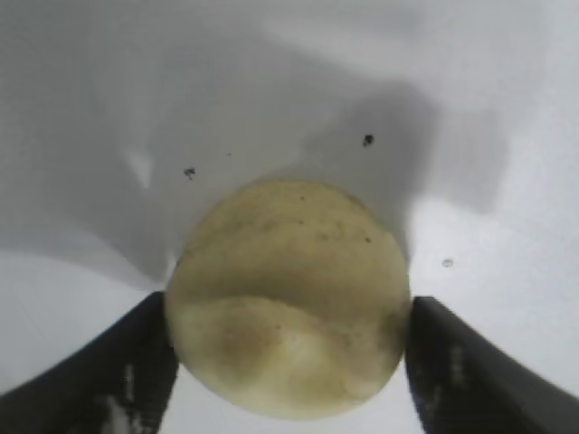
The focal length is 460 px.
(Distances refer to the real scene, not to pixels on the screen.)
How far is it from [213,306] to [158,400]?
0.026 metres

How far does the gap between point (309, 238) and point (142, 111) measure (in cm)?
5.2

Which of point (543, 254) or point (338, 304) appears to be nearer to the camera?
point (338, 304)

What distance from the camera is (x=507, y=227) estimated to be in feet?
0.402

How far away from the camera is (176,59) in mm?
109

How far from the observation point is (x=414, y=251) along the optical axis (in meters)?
0.126

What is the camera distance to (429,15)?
104mm

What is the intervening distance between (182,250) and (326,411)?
0.055 metres

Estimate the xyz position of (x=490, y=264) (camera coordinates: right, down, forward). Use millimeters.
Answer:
(54, 16, 127)

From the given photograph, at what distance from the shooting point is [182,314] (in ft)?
0.350

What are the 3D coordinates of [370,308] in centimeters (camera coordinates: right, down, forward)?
(1.8, 2.3, 10.5)

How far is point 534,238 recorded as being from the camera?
4.86 inches

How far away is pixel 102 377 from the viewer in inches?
3.09

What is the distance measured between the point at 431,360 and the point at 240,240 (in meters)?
0.051

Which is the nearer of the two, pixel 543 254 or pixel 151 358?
pixel 151 358

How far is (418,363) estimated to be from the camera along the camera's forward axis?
112 mm

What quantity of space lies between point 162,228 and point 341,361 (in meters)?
0.058

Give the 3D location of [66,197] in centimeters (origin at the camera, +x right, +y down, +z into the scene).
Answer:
(-6.0, -0.2, 12.3)

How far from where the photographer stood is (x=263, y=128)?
0.114m

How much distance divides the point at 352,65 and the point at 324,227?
3.8 centimetres
